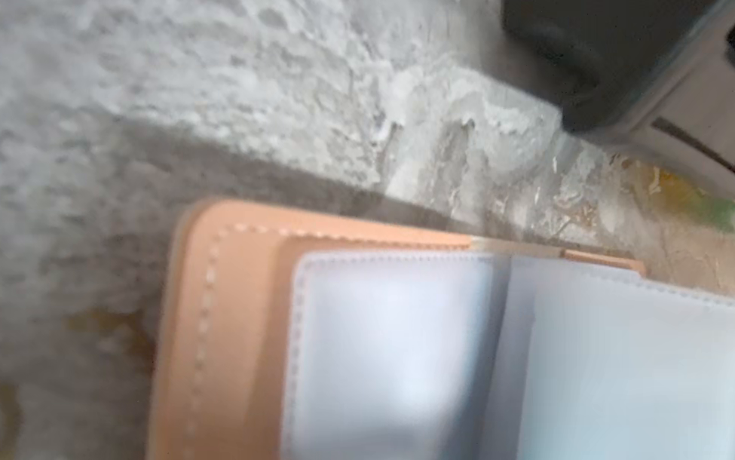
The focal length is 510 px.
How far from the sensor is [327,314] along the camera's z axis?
0.250ft

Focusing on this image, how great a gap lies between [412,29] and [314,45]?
0.076 ft

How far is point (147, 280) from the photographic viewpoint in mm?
72

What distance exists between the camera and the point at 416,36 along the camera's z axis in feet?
0.331

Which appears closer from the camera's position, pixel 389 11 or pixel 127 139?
pixel 127 139

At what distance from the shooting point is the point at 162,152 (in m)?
0.074

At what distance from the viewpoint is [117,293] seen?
0.070m

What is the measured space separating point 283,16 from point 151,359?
0.050m

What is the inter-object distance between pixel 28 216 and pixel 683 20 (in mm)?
94

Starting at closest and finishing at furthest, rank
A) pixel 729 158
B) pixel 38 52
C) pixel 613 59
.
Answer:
pixel 38 52, pixel 613 59, pixel 729 158

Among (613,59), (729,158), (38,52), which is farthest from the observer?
(729,158)

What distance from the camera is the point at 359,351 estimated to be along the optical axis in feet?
0.268

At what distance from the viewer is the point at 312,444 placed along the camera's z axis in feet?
0.247

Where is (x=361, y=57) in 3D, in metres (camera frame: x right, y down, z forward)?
(0.000, -0.028, 0.093)

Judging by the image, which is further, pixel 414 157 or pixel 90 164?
pixel 414 157

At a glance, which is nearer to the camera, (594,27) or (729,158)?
(594,27)

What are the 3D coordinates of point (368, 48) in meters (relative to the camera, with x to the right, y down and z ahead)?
(0.001, -0.030, 0.094)

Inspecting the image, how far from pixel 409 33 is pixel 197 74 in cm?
4.2

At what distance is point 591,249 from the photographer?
0.150 metres

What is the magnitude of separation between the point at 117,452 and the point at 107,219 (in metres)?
0.027

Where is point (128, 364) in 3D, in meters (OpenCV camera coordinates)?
(-0.029, 0.016, 0.071)

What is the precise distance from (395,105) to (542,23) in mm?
41

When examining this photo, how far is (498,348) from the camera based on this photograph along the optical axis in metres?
0.109
